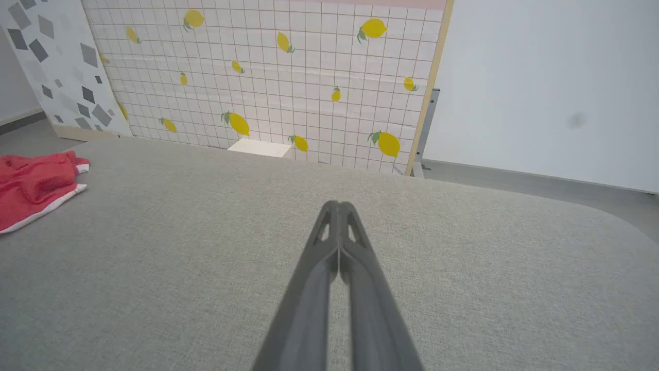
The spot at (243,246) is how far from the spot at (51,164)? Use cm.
35.8 cm
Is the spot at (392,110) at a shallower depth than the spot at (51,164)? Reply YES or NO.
NO
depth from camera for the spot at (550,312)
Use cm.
22.9 cm
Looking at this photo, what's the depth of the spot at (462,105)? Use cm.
93.6 cm
